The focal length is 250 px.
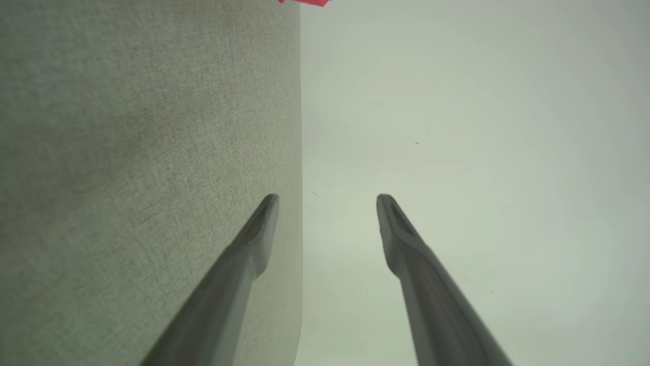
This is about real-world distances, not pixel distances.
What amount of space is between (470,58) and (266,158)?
465 millimetres

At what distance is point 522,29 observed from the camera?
0.434 metres

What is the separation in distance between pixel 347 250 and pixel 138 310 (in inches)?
27.23

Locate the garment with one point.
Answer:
[317, 2]

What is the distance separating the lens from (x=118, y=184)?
99mm

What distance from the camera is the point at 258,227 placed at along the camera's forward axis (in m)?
0.084

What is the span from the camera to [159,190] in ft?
0.387

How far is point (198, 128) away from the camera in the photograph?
136 mm

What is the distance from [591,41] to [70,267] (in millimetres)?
728

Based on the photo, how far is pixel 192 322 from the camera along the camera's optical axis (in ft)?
0.182

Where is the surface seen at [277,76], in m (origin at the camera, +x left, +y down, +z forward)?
(0.043, -0.092, 0.230)

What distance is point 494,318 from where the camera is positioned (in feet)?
2.730

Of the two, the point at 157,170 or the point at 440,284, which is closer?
the point at 440,284

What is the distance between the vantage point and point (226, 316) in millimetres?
60

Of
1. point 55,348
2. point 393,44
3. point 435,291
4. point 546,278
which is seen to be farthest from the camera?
point 546,278

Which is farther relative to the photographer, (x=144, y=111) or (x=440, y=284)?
(x=144, y=111)

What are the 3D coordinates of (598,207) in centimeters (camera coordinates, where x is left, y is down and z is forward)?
(-67.8, 7.9, 57.8)

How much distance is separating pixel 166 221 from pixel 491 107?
598 millimetres
